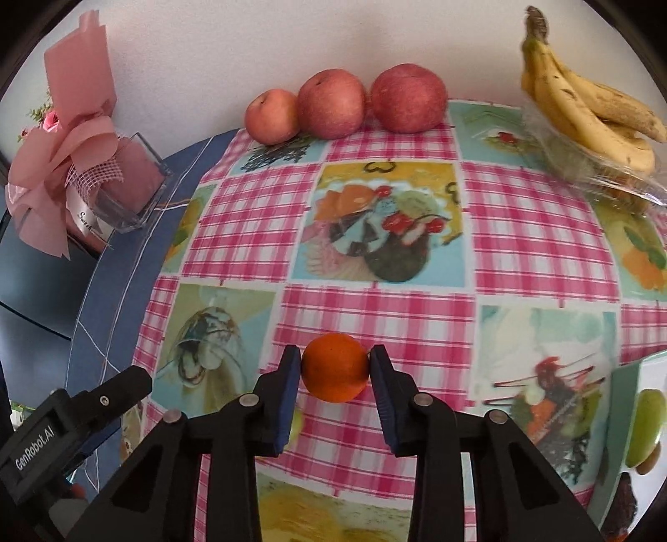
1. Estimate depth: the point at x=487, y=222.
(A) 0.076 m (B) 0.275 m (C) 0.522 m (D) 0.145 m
(D)
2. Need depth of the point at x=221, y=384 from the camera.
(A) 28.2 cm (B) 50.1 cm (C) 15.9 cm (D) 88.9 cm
(C)
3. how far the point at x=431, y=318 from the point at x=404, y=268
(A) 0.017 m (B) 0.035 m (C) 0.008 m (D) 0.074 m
(B)
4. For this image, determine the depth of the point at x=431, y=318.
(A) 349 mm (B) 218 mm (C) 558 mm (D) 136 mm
(D)
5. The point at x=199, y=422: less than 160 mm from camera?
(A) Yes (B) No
(A)
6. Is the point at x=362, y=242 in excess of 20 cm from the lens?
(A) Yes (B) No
(B)
